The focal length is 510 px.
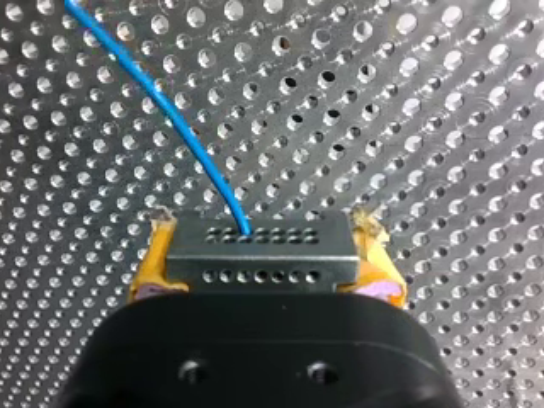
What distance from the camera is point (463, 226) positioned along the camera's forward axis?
0.291 metres

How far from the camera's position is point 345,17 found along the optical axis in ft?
0.808

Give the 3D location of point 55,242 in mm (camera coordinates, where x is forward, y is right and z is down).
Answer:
(353, -150, 27)

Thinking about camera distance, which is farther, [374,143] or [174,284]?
[374,143]

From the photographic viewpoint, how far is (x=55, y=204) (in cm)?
33.6

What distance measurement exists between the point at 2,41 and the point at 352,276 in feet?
0.874

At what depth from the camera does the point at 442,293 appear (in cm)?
31.7

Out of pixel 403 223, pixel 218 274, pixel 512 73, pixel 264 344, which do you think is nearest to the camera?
pixel 264 344

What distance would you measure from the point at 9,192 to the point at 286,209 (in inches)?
7.33

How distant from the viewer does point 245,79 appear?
0.887ft

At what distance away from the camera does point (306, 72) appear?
10.32 inches

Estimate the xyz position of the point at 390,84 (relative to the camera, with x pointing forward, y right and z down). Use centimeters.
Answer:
(25.9, 5.9, -6.0)

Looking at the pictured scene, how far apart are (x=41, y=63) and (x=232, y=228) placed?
226mm

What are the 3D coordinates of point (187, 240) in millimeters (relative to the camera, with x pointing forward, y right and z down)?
(112, -19, 8)

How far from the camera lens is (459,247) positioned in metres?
0.299

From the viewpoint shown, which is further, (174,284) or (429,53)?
(429,53)

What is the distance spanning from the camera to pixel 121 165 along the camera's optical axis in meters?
0.314

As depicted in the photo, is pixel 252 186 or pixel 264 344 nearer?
pixel 264 344

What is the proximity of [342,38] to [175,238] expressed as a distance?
0.172 m

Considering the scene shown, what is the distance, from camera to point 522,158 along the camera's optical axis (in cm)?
26.6

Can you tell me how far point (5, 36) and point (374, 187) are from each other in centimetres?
22.2

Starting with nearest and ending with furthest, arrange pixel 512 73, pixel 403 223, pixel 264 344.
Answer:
pixel 264 344, pixel 512 73, pixel 403 223

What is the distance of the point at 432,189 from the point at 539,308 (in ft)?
0.335
